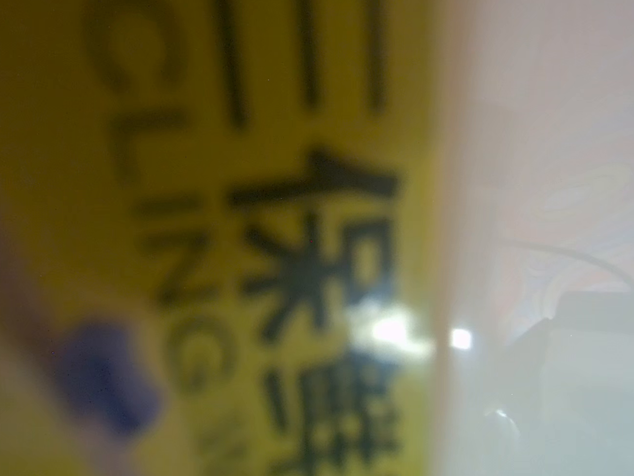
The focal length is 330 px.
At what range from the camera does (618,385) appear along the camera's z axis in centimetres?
26.2

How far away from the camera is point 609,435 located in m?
0.277

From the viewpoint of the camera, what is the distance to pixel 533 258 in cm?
17.8

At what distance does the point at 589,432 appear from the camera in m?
0.260

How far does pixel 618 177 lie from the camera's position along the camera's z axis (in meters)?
0.194

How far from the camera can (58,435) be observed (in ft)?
0.316

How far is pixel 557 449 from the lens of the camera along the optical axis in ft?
0.801

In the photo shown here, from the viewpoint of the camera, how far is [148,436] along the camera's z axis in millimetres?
108

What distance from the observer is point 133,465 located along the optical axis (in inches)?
4.24
